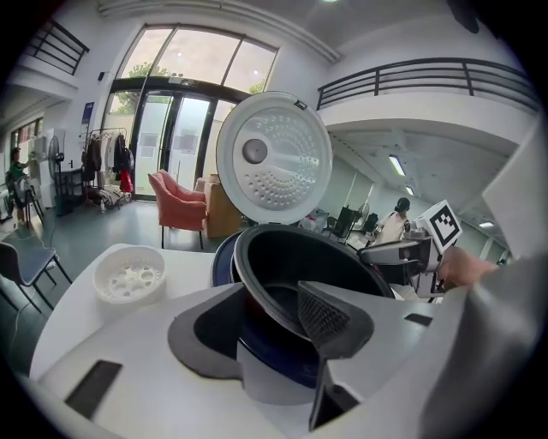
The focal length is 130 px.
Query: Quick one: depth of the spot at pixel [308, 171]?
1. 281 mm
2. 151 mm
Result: 1
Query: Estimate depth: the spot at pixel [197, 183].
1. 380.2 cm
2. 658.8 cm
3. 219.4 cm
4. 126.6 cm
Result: 3
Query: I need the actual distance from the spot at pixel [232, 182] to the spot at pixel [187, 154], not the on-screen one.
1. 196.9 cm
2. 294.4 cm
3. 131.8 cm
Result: 2
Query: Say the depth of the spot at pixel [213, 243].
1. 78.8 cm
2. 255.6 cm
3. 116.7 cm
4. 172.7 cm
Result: 4
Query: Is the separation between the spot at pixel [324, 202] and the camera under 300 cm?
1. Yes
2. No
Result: 2
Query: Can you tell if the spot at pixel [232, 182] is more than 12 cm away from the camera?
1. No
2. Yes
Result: 2
